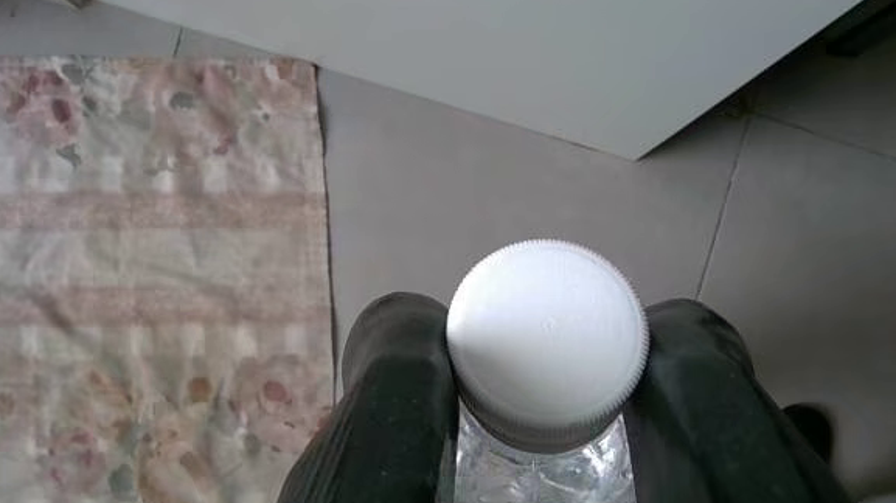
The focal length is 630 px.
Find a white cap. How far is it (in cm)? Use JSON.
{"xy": [547, 334], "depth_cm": 8.0}
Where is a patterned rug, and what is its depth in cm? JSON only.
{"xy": [165, 314], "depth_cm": 62.8}
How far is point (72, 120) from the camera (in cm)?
61.9
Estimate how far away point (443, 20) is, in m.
0.43
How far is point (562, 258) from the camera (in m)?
0.08
